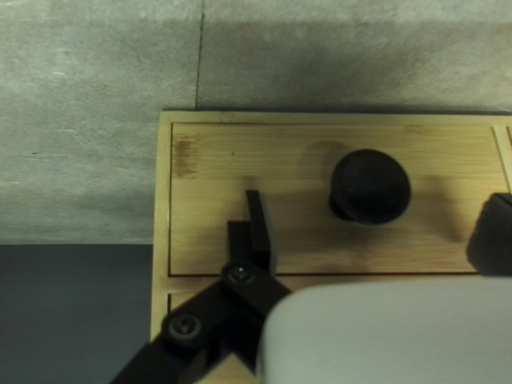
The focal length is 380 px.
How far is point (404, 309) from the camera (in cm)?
7.4
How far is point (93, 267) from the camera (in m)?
0.532
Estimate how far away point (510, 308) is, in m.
0.074
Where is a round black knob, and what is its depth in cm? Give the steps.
Position in the image: (370, 187)
Edges: (330, 184), (410, 189)
Apparent size = √((410 − 330)² + (189 − 184)²) = 80 px
Real size ≈ 3.0 cm
Depth = focal length × real size / apparent size = 380 × 3.0 / 80 = 14.2 cm
